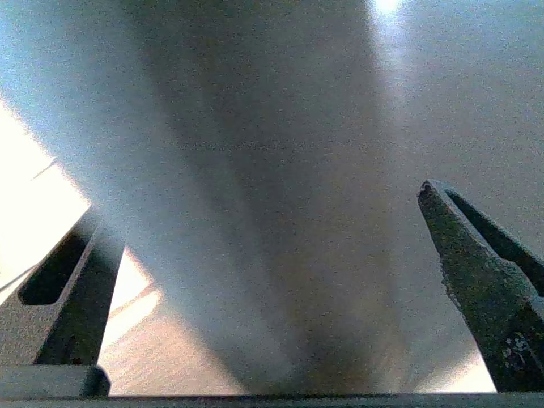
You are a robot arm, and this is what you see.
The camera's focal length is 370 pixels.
[INFO] the spot at 55,217 depth (cm): 104
[INFO] range to the spot at 3,246 (cm): 100
[INFO] the spot at 20,178 depth (cm): 120
[INFO] the spot at 28,178 depth estimate (cm): 120
[INFO] the spot at 20,178 → the spot at 3,246 length (cm): 31
